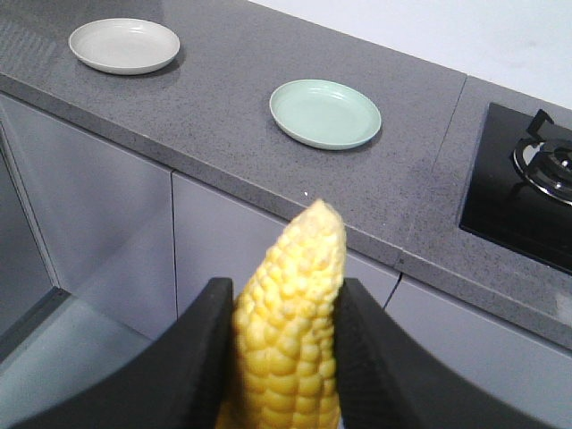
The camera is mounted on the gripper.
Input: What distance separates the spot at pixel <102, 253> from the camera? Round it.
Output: around 104 centimeters
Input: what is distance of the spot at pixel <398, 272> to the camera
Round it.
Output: around 65 centimeters
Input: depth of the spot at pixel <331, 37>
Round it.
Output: around 105 centimeters
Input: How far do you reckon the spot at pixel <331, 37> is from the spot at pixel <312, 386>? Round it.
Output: around 104 centimeters
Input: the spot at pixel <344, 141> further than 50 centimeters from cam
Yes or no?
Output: yes
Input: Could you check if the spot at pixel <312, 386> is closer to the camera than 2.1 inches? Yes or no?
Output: no
